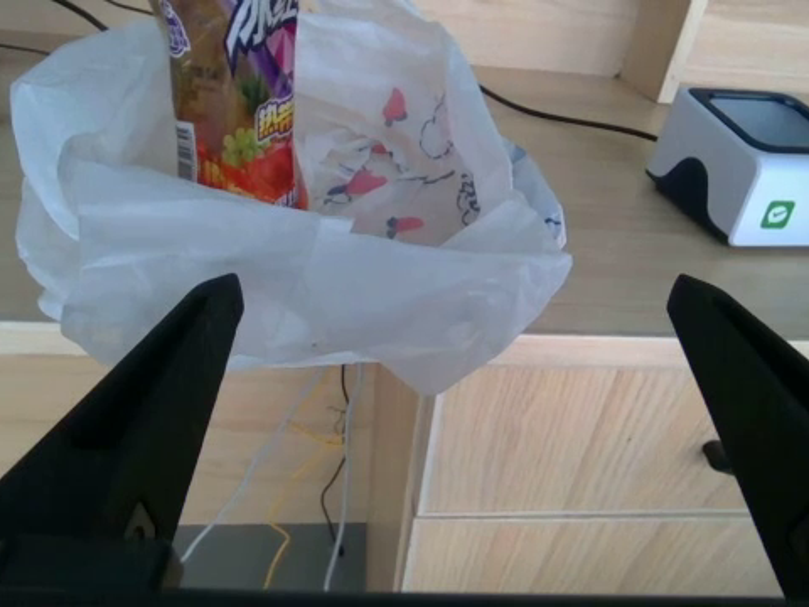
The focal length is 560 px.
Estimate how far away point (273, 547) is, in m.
1.063
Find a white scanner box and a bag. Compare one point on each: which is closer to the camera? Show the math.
White scanner box: at (759, 167), depth: about 31.5 cm
Bag: at (125, 243), depth: about 18.2 cm
Comparison: 18.2 < 31.5
Closer to the camera: bag
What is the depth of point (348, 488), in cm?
103.8
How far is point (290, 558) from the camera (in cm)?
105.3
